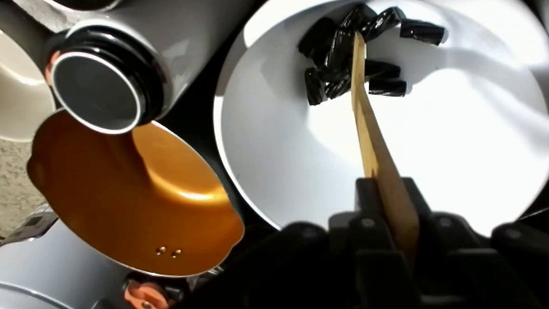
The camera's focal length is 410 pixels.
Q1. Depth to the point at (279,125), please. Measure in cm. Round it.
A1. 43 centimeters

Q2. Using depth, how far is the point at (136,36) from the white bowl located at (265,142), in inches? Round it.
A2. 8 inches

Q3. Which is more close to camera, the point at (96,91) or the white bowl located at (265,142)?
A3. the point at (96,91)

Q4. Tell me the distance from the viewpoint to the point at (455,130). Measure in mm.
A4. 395 millimeters

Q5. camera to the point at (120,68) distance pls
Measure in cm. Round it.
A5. 23 centimeters

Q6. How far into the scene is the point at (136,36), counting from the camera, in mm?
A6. 243 millimeters

